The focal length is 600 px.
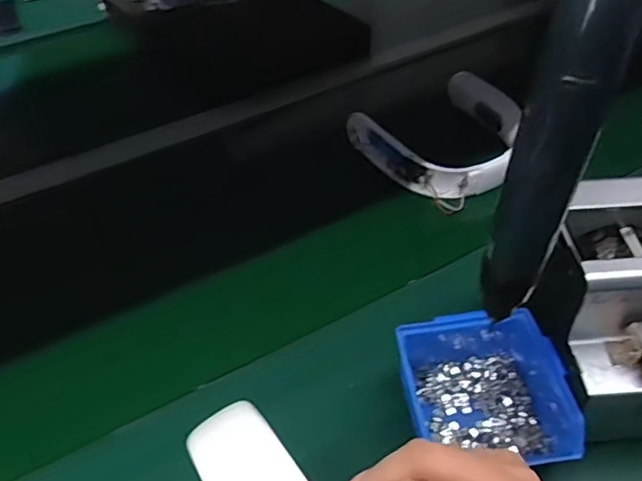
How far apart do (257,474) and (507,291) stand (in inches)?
6.82

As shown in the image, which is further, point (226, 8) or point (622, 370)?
point (226, 8)

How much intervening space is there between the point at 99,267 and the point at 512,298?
0.920 meters

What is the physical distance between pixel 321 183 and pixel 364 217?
89 mm

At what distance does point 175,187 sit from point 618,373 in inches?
29.39

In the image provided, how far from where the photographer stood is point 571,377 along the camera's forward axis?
46.7 centimetres

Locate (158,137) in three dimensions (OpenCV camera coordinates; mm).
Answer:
(-260, -162, 990)

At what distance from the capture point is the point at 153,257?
3.459ft

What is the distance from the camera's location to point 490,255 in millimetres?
330

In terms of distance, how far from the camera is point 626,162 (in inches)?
43.78

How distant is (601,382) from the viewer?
44.8 cm

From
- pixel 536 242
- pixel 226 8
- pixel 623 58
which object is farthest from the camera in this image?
pixel 226 8

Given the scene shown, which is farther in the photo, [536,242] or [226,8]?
[226,8]

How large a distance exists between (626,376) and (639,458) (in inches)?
5.42

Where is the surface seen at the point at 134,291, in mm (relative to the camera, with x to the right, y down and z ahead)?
(-343, 99, 1115)

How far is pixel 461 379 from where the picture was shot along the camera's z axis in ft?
1.789

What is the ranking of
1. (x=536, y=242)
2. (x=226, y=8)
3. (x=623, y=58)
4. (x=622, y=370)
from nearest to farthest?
(x=623, y=58), (x=536, y=242), (x=622, y=370), (x=226, y=8)

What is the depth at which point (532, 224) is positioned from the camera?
304 millimetres

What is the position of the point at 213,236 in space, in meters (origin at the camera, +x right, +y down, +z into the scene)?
(-0.180, -0.003, 1.020)

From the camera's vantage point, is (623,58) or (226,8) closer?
(623,58)

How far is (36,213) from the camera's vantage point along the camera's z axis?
3.558 ft

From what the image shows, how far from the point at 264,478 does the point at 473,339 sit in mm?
330

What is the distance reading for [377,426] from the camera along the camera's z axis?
21.99 inches
